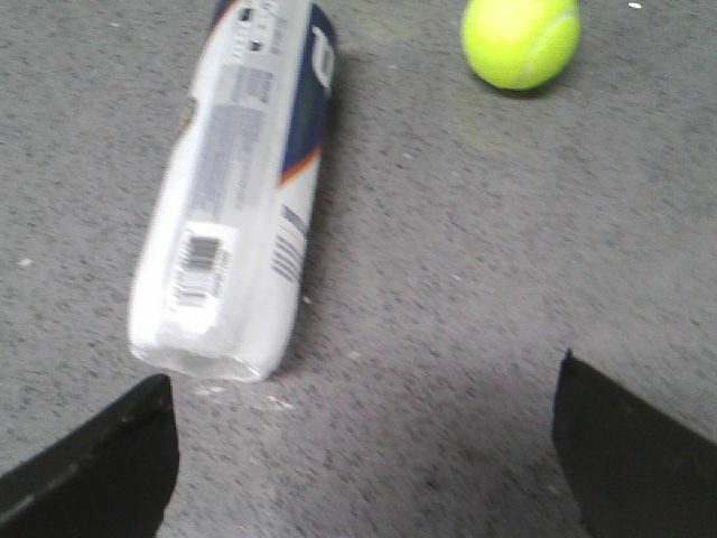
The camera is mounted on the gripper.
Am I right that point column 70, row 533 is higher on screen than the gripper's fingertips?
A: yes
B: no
B
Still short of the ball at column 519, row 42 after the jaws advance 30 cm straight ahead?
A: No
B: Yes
A
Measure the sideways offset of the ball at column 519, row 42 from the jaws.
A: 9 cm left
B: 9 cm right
B
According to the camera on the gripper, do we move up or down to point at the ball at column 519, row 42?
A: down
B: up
B
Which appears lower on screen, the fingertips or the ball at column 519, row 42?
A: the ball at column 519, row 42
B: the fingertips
B
